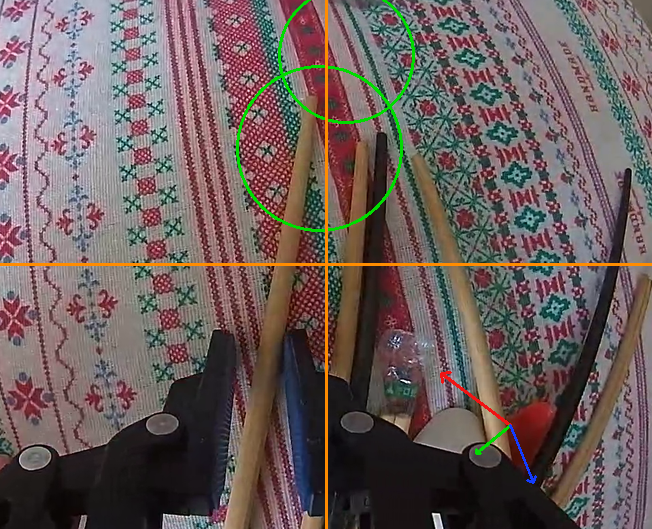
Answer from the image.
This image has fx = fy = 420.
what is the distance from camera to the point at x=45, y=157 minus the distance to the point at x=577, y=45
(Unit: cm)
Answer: -5.1 cm
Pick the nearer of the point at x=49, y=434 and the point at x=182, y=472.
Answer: the point at x=182, y=472
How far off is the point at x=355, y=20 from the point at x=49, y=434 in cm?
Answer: 19.6 cm
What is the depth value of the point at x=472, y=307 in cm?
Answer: 13.4 cm
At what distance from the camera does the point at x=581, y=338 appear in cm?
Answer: 14.6 cm
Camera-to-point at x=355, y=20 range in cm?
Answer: 15.1 cm
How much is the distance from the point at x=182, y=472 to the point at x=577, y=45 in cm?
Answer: 24.9 cm
